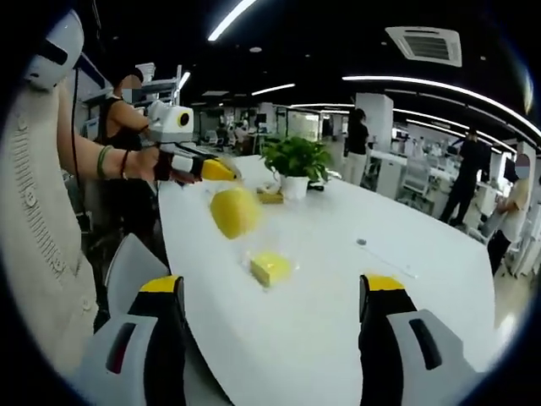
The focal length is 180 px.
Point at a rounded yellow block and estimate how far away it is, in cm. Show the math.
Location: (235, 211)
Edge pixels: (226, 190), (247, 232)
Apparent size = √((247 - 226)² + (232 - 190)²) = 47 px
Real size ≈ 7.0 cm
Depth = focal length × real size / apparent size = 180 × 7.0 / 47 = 26.8 cm
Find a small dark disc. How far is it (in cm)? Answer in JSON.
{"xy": [361, 242], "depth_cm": 59.2}
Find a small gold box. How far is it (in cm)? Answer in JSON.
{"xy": [270, 196], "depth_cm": 86.6}
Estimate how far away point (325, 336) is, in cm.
28.5
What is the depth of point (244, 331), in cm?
30.1
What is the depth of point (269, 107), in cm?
585.1
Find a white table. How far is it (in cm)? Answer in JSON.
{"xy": [338, 338], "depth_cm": 27.4}
